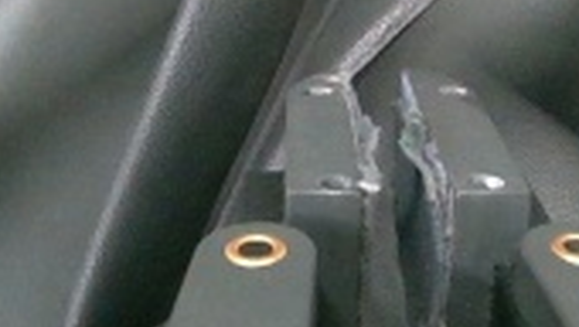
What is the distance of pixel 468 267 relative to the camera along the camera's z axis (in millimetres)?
79

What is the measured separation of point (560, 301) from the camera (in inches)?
2.53

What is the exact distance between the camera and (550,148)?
0.484 ft

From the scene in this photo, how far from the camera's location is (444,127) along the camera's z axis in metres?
0.091

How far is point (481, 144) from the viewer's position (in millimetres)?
87
